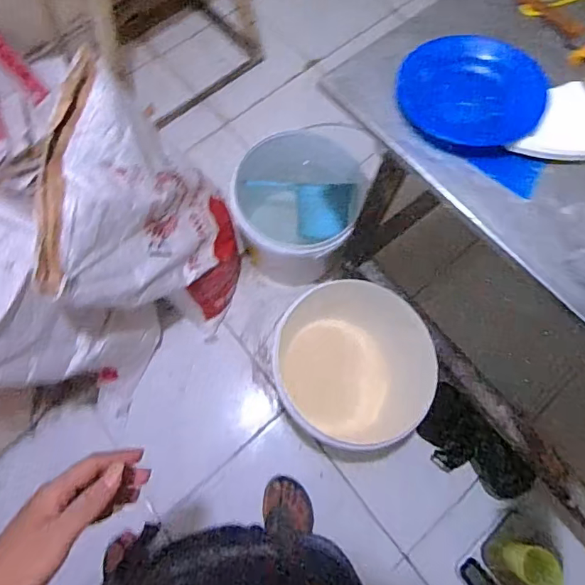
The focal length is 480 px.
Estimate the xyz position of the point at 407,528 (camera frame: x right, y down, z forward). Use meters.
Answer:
(0.255, 0.522, 1.268)

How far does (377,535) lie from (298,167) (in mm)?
880

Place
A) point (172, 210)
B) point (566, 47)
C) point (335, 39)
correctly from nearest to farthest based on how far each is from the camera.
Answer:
point (566, 47) → point (172, 210) → point (335, 39)

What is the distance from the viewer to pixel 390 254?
118.9cm

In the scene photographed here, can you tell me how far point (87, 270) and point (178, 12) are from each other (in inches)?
48.51

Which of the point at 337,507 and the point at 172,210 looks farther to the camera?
the point at 337,507

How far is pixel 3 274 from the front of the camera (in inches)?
31.62

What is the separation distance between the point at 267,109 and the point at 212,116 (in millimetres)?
198

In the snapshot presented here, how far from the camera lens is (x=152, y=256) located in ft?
3.104

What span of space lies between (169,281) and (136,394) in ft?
1.396

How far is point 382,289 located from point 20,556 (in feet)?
3.090

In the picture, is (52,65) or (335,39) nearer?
(52,65)

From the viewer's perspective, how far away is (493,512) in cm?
123.6

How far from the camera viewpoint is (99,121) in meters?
0.758

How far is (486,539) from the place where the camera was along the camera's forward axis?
4.065ft

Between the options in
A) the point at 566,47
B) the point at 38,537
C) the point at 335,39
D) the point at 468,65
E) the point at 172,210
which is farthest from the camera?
the point at 335,39

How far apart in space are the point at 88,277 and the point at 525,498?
105.1 cm

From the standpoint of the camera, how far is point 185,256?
102.9 centimetres

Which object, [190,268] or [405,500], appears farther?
[405,500]

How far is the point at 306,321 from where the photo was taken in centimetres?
131.1

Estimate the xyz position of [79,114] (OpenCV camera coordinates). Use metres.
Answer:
(-0.358, -0.299, 0.728)

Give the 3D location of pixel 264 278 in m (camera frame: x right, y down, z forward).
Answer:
(-0.094, -0.056, 1.460)

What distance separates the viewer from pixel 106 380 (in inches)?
48.80
